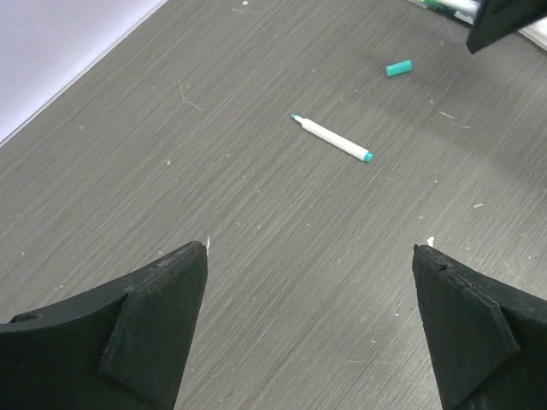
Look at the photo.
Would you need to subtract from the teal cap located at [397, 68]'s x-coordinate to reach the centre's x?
Yes
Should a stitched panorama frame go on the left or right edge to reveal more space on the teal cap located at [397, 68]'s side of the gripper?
Right
